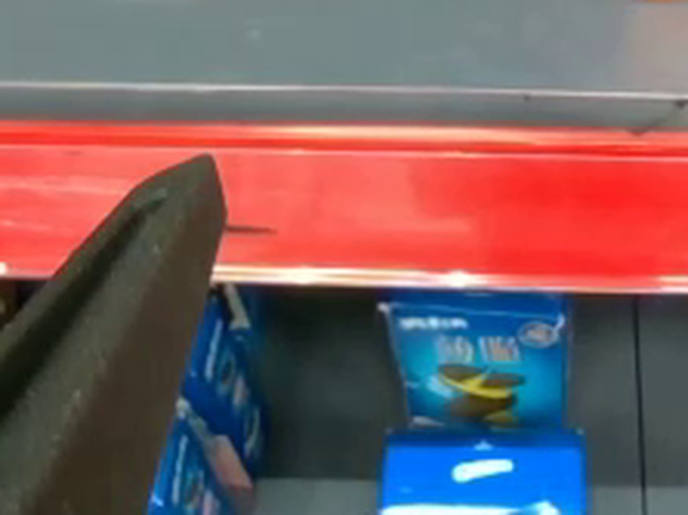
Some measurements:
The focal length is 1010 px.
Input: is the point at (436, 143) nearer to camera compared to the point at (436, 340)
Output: yes
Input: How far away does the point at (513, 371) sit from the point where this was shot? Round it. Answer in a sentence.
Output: The image puts the point at (513, 371) at a depth of 57 centimetres.
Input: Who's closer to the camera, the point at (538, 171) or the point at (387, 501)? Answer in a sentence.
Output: Between the point at (538, 171) and the point at (387, 501), the one that comes first in depth is the point at (538, 171).
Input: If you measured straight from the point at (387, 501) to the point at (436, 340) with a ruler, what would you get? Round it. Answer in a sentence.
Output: The Euclidean distance from the point at (387, 501) to the point at (436, 340) measures 11 centimetres.
